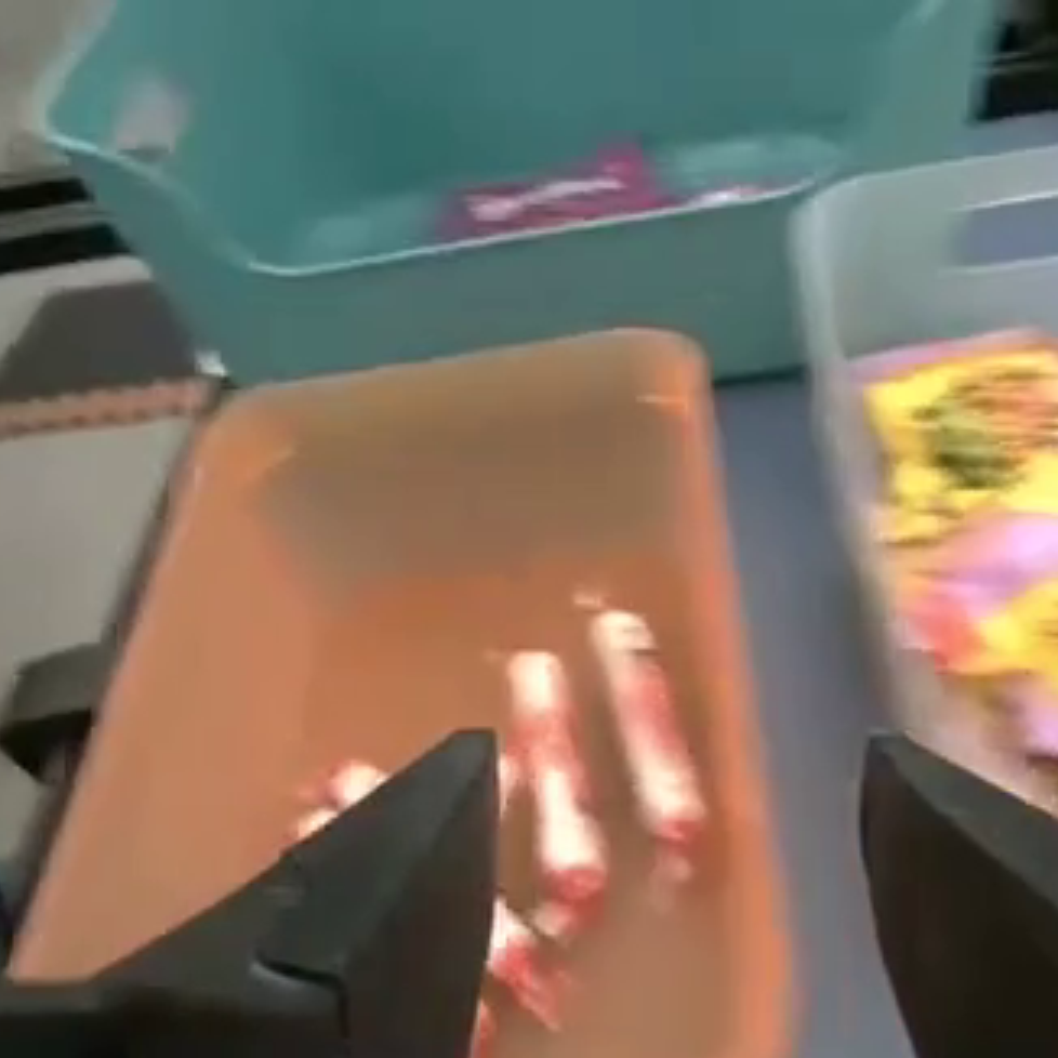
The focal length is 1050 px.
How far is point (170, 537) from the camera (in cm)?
24.1
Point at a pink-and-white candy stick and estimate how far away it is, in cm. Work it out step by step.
Location: (624, 644)
Opposite edges: (618, 610), (689, 873)
Apparent size = √((689 - 618)² + (873 - 610)²) = 272 px
True size ≈ 6.9 cm
Depth = focal length × true size / apparent size = 1050 × 6.9 / 272 = 26.6 cm
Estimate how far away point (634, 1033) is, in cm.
21.4
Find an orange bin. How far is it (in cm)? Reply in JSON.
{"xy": [413, 498], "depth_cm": 29.0}
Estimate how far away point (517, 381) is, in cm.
26.8
